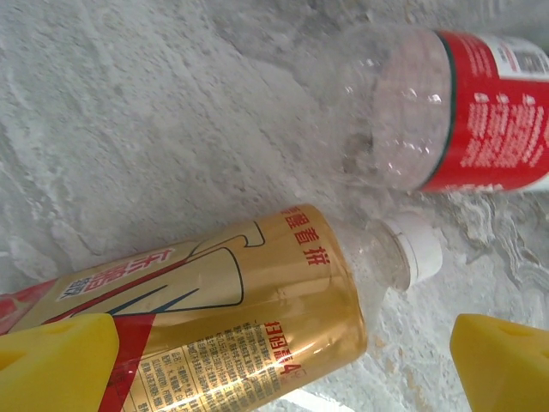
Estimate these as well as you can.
Prompt: Relative to where the hand is now, is the gold bottle at pixel column 214, row 317 left or right?
Response: left

